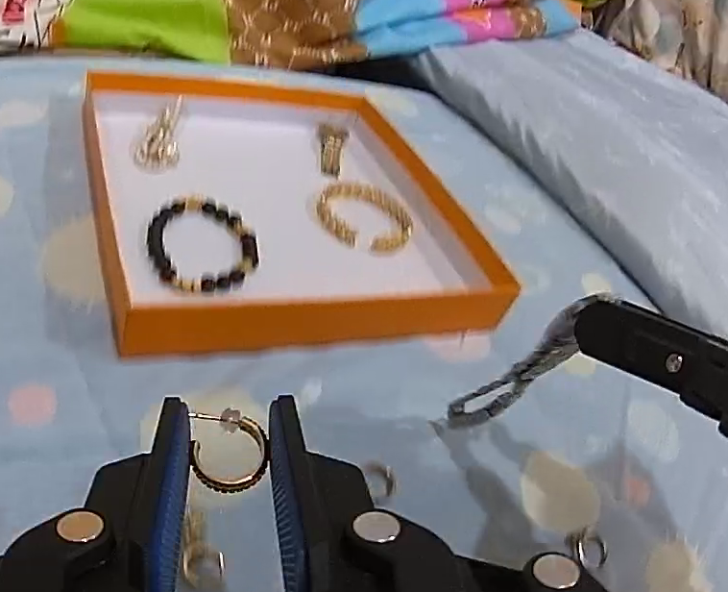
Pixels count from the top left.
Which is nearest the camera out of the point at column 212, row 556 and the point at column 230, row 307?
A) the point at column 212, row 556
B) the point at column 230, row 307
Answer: A) the point at column 212, row 556
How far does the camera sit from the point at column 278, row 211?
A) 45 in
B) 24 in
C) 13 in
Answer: C) 13 in
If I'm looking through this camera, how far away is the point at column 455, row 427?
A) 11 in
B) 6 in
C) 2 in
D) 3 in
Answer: A) 11 in
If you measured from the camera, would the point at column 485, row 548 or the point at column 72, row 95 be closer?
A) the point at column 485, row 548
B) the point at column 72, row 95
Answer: A) the point at column 485, row 548
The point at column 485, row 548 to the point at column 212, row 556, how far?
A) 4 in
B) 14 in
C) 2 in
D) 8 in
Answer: A) 4 in
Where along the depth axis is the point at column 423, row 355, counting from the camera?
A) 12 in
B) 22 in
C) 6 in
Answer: A) 12 in
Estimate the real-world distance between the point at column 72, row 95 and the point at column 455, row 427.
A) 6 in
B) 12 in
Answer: B) 12 in
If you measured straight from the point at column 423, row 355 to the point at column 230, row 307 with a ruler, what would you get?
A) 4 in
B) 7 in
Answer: A) 4 in
